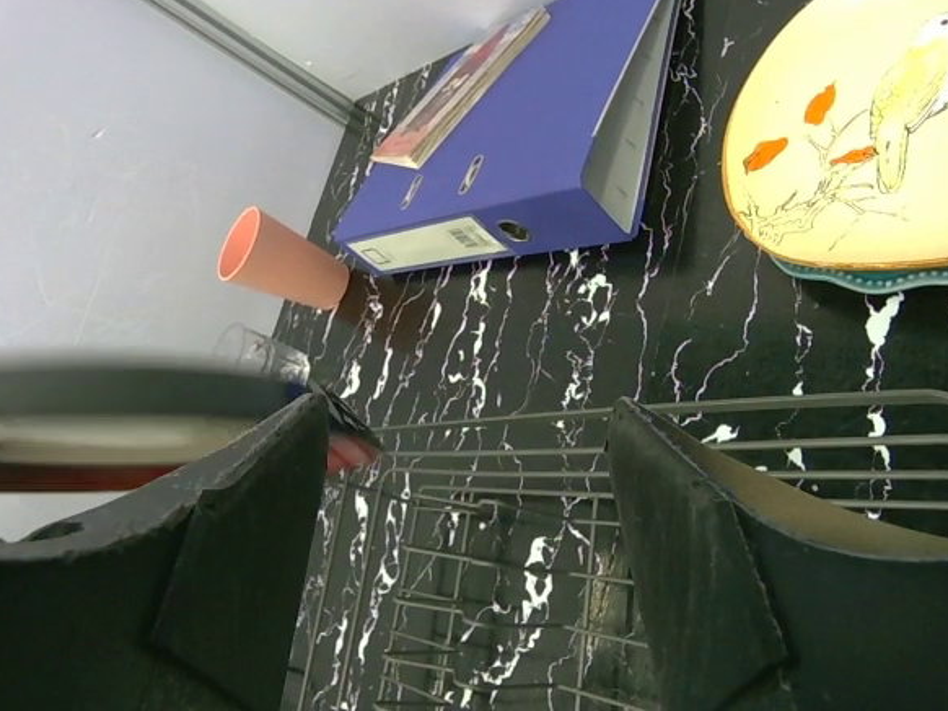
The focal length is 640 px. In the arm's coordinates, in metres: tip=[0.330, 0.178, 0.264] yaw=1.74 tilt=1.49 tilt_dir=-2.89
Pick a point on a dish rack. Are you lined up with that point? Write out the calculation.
Dish rack: pixel (504, 604)
Where the gripper would land if it went straight down: (843, 571)
Error right in the image ≈ -0.214 m
Error up in the image ≈ 0.013 m (as if seen from straight overhead; perspective puts the point's pixel below the landing spot)
Image right, in the arm's axes = (cos(yaw), sin(yaw)) = (cos(1.74), sin(1.74)) = (-0.168, 0.986)
Image up, in the arm's axes = (-sin(yaw), cos(yaw)) = (-0.986, -0.168)
Move = error right · image right + error up · image up = -0.214 · (-0.168, 0.986) + 0.013 · (-0.986, -0.168) = (0.023, -0.213) m
Target = tip + move = (0.330, 0.178) + (0.023, -0.213) = (0.353, -0.035) m
Distance to move = √(0.023² + (-0.213)²) = 0.214 m
Lined up (within 0.02 m)? 0.214 ≥ 0.02, so no
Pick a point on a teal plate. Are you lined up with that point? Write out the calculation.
Teal plate: pixel (873, 282)
Where the gripper would land if it went straight down: (843, 571)
Error right in the image ≈ 0.061 m
Error up in the image ≈ 0.119 m
Image right, in the arm's axes = (cos(yaw), sin(yaw)) = (cos(1.74), sin(1.74)) = (-0.168, 0.986)
Image up, in the arm's axes = (-sin(yaw), cos(yaw)) = (-0.986, -0.168)
Move = error right · image right + error up · image up = 0.061 · (-0.168, 0.986) + 0.119 · (-0.986, -0.168) = (-0.128, 0.040) m
Target = tip + move = (0.330, 0.178) + (-0.128, 0.040) = (0.202, 0.218) m
Distance to move = √((-0.128)² + 0.040²) = 0.134 m
Lined up (within 0.02 m)? 0.134 ≥ 0.02, so no
